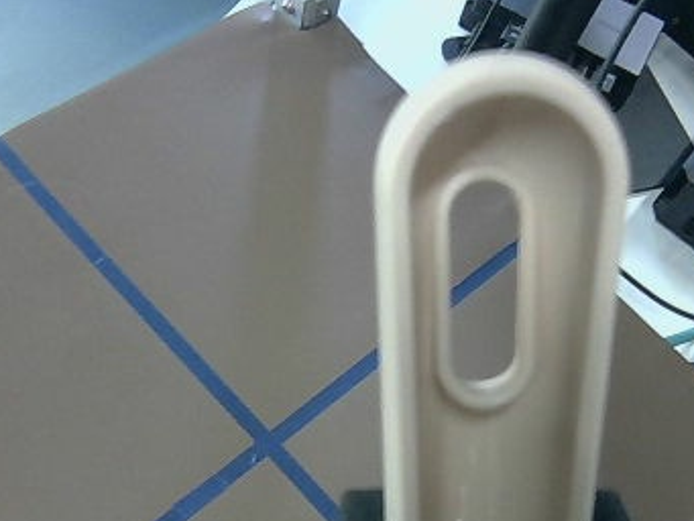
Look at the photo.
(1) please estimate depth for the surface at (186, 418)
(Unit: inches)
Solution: 20 in
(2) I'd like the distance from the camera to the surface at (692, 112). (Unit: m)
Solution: 0.78 m
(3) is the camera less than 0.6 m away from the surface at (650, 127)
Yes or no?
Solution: no
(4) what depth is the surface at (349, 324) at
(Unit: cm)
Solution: 56 cm
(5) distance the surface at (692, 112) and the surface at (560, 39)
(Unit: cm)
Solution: 14 cm
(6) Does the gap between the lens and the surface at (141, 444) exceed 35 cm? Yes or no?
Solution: yes
